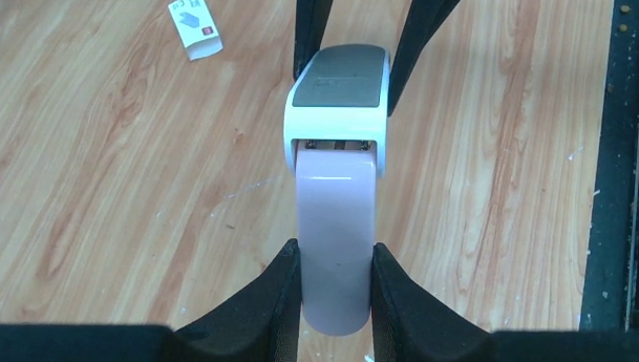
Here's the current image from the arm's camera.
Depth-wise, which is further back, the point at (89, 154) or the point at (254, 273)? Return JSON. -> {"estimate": "point at (89, 154)"}
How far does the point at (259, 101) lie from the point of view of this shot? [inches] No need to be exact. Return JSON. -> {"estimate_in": 14}
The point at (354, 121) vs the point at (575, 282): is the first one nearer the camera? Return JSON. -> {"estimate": true}
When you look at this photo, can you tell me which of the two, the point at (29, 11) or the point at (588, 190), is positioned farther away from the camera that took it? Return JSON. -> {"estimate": "point at (29, 11)"}
